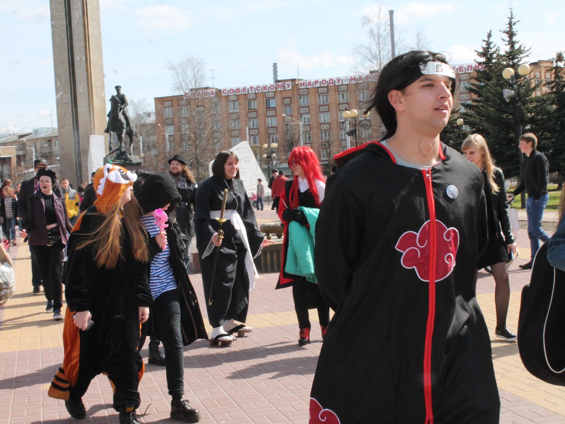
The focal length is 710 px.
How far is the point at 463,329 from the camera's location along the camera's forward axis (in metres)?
2.52

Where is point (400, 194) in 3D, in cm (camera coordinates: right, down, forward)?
(42, -6, 250)

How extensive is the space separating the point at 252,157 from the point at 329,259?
2425 centimetres

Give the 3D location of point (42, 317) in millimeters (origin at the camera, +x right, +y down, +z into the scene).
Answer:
(-3185, 1393, 9374)

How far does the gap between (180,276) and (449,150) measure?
265 centimetres

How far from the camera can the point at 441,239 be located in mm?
2506

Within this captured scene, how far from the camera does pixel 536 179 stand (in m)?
10.4

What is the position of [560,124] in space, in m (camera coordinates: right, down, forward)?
(14.93, -4.71, 38.04)

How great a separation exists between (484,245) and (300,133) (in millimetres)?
63485

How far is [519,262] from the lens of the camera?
1203cm

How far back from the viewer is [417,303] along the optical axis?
2.45 meters

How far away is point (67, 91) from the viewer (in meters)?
39.6

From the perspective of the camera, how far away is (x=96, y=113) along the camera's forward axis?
39814 millimetres

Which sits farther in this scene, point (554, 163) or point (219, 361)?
point (554, 163)

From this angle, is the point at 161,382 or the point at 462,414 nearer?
the point at 462,414

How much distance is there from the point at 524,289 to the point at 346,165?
91 centimetres

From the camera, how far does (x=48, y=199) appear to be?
9.80m

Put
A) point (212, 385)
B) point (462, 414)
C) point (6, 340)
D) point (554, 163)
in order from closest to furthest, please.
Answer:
point (462, 414) → point (212, 385) → point (6, 340) → point (554, 163)

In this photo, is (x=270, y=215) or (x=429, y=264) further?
(x=270, y=215)

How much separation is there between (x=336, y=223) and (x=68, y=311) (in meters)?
2.63

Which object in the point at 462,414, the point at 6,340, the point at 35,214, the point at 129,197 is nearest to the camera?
the point at 462,414

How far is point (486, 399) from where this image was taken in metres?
2.45

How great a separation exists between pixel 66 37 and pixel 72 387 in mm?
37707
